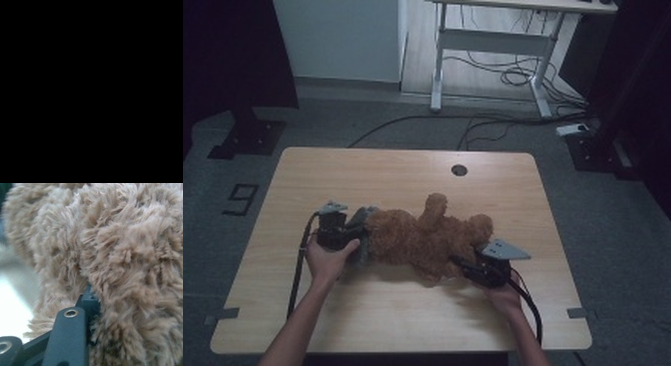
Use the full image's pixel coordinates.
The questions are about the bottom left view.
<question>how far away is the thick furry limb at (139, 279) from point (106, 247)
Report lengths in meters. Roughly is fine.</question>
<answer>Roughly 0.02 m.</answer>
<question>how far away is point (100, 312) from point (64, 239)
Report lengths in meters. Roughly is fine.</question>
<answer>Roughly 0.05 m.</answer>
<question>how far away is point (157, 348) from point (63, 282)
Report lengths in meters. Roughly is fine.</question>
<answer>Roughly 0.06 m.</answer>
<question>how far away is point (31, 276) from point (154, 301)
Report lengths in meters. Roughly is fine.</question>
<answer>Roughly 0.23 m.</answer>
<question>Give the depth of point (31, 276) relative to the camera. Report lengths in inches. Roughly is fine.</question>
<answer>10 in or so.</answer>
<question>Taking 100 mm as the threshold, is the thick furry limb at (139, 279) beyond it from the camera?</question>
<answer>No</answer>
